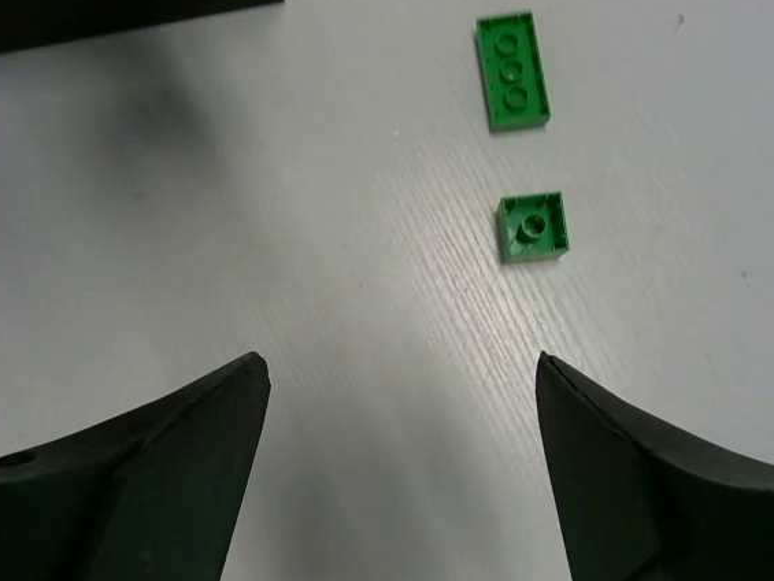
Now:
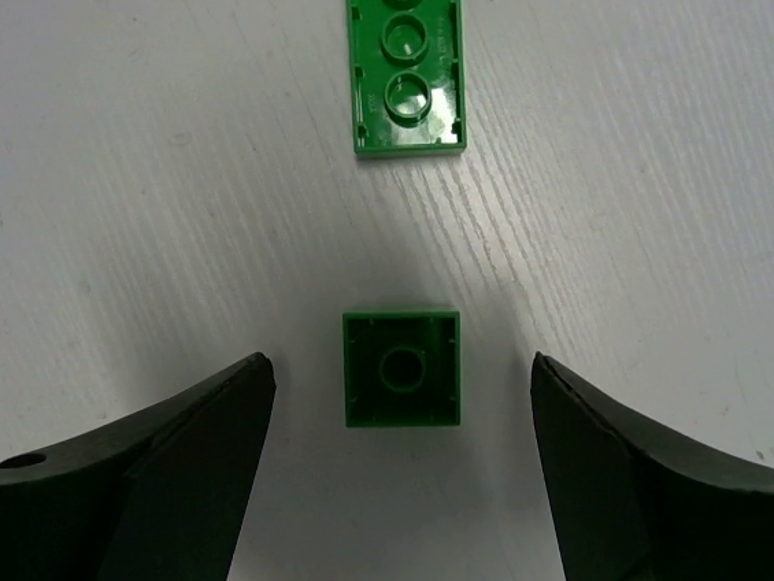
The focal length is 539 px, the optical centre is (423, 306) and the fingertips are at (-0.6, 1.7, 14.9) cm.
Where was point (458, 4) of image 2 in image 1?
[537, 52]
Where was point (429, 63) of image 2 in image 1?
[526, 81]
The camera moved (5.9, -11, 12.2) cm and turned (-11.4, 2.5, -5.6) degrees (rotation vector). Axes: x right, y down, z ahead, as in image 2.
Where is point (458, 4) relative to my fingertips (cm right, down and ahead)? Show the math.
In image 1: (537, 52)
Lens distortion: small
Without the rotation = (537, 52) rotated by (11.4, -2.5, 5.6) degrees = (558, -78)
Parallax in x = 558 - 458 = 100 px
Pixels from centre = 558 - 423 = 135 px
Depth = (focal length * move right - pixels from centre * move ahead) / parallax = (539 * 5.9 - 135 * 12.2) / 100 = (3180.1 - 1647) / 100 = 1533.1 / 100 = 15.3 cm
Right of the camera = (x - centre x) * depth / focal length = (458 - 423) * 15.3 / 539 = 1.0 cm
Down from the camera = (y - centre y) * depth / focal length = (4 - 306) * 15.3 / 539 = -8.6 cm
Offset = (right, down, depth) - fingertips = (1.0, -8.6, 15.3) - (-0.6, 1.7, 14.9) = (1.6, -10.3, 0.4) cm
Between the fingers? no
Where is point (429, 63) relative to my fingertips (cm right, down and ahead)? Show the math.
In image 1: (526, 81)
Lens distortion: small
Without the rotation = (526, 81) rotated by (11.4, -2.5, 5.6) degrees = (541, -44)
Parallax in x = 541 - 429 = 112 px
Pixels from centre = 541 - 423 = 118 px
Depth = (focal length * move right - pixels from centre * move ahead) / parallax = (539 * 5.9 - 118 * 12.2) / 112 = (3180.1 - 1439.6) / 112 = 1740.5 / 112 = 15.5 cm
Right of the camera = (x - centre x) * depth / focal length = (429 - 423) * 15.5 / 539 = 0.2 cm
Down from the camera = (y - centre y) * depth / focal length = (63 - 306) * 15.5 / 539 = -7.0 cm
Offset = (right, down, depth) - fingertips = (0.2, -7.0, 15.5) - (-0.6, 1.7, 14.9) = (0.8, -8.7, 0.6) cm
Between the fingers? no
